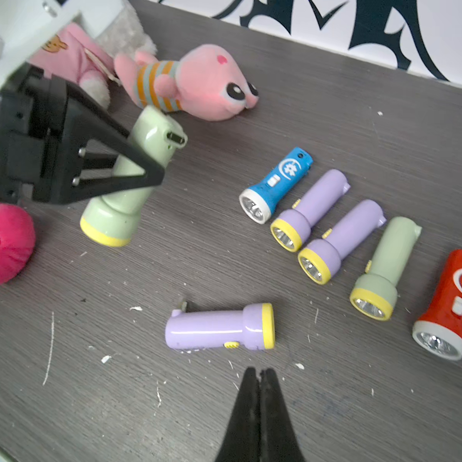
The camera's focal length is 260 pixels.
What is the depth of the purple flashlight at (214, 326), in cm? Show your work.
Actual size ≈ 11.9 cm
Opposite edges: (165, 326), (273, 326)
Apparent size = 273 − 165 = 108 px
Depth = focal length × actual size ÷ apparent size = 260 × 11.9 ÷ 108 = 28.6 cm
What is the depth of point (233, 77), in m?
0.36
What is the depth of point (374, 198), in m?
0.37
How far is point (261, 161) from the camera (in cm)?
40.3
